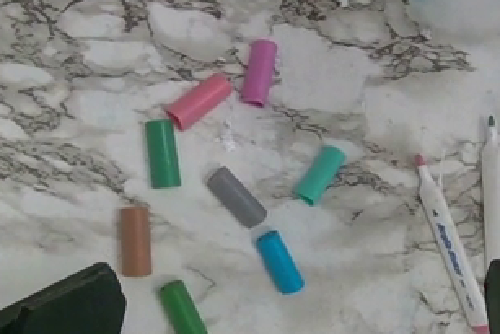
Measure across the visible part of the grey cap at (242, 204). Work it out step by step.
True size ~ 3.2 cm
Edges: (213, 173), (260, 223)
Size in the image = sqrt((260 - 213)**2 + (223 - 173)**2) = 69 px
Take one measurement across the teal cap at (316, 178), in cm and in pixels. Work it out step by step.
True size ~ 3.1 cm
Edges: (303, 199), (337, 149)
Size in the image = sqrt((337 - 303)**2 + (199 - 149)**2) = 60 px
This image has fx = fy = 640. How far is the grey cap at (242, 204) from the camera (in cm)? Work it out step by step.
Distance from the camera = focal length * true size / size in the image = 640 * 3.2 / 69 = 29.7 cm
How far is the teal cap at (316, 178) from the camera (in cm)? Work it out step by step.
Distance from the camera = focal length * true size / size in the image = 640 * 3.1 / 60 = 33.1 cm
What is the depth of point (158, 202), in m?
0.289
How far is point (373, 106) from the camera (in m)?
0.341
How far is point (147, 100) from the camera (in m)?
0.287
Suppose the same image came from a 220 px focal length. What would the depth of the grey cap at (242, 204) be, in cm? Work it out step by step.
Distance from the camera = focal length * true size / size in the image = 220 * 3.2 / 69 = 10.2 cm
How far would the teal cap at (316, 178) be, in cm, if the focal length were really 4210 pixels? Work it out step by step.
Distance from the camera = focal length * true size / size in the image = 4210 * 3.1 / 60 = 217.5 cm
